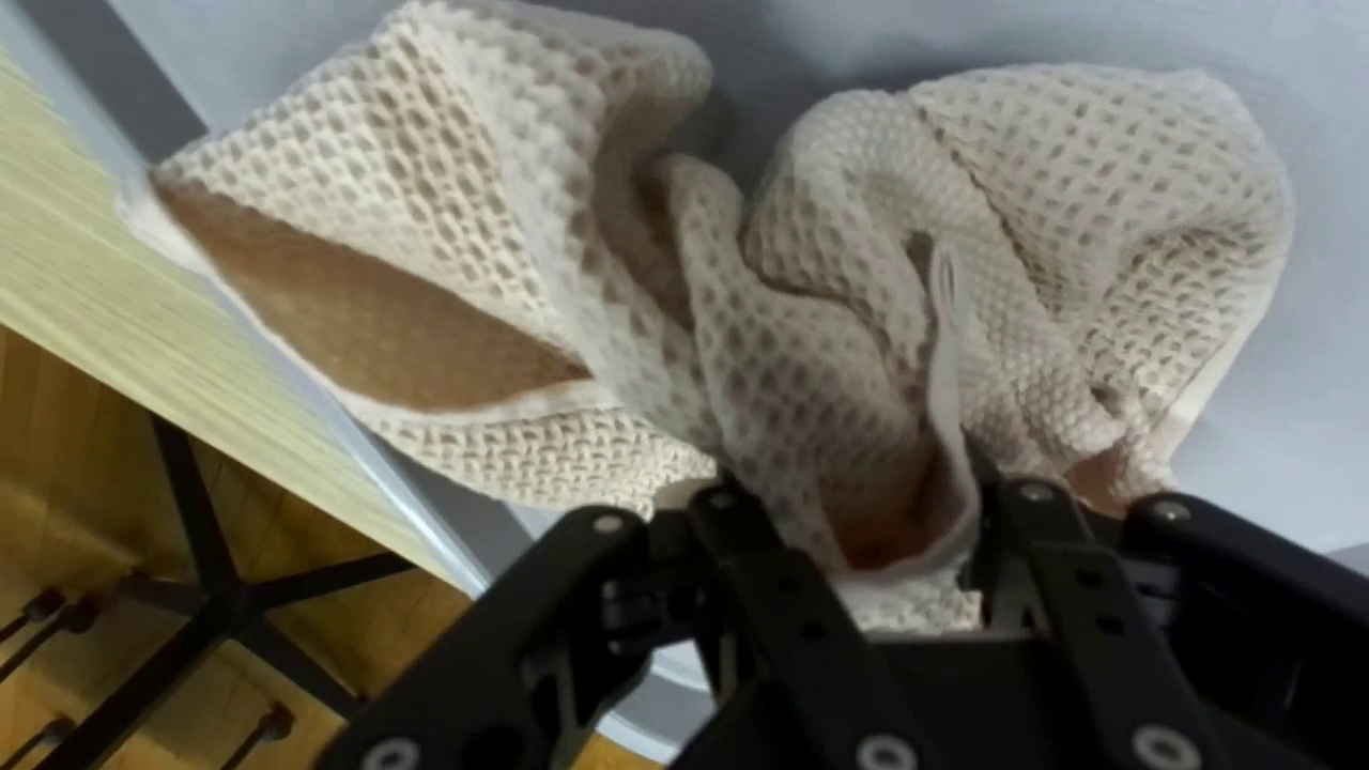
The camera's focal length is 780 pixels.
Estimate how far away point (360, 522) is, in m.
0.254
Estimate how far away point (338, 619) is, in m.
1.479
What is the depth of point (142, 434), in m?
1.348
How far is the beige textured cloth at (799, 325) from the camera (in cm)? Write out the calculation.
Physical size ~ 20.2 cm
Opposite edges: (182, 263), (1225, 369)
Size in the image = sqrt((1225 - 182)**2 + (369 - 263)**2) = 1048 px
Depth = focal length * physical size / size in the image = 780 * 20.2 / 1048 = 15.0 cm
